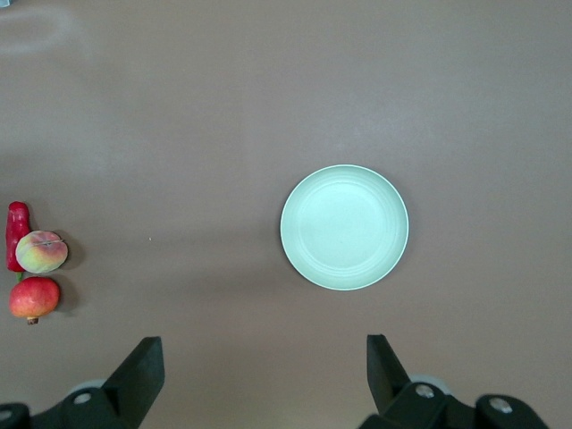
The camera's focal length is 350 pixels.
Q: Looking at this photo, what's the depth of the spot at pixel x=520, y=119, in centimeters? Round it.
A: 59 cm
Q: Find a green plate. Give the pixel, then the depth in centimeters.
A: x=344, y=226, 63 cm
